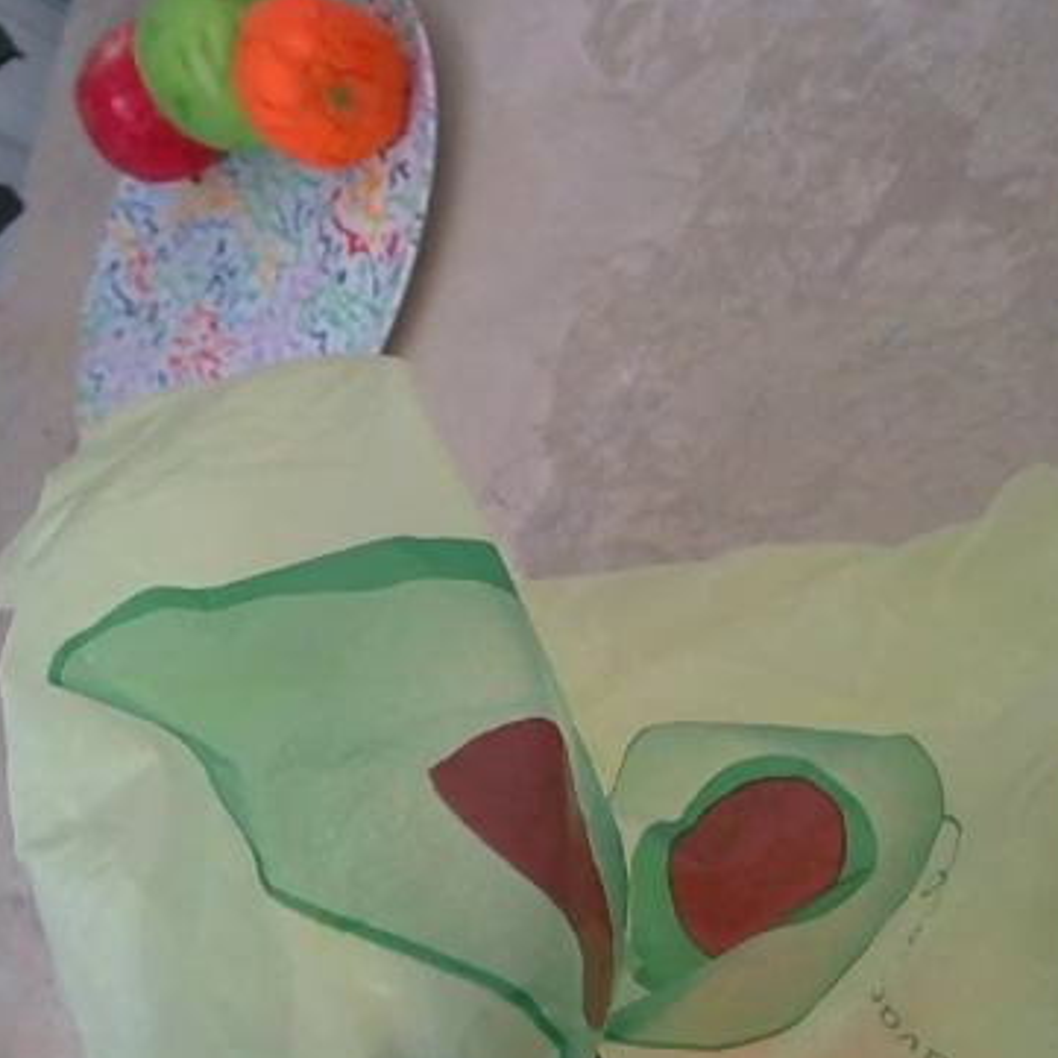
Does the fruit at pixel x=320, y=71 measure less than 4.9 cm from side to side? Answer: No.
Out of the speckled plate at pixel x=262, y=262 and the fruit at pixel x=320, y=71, which is closer in? Answer: fruit
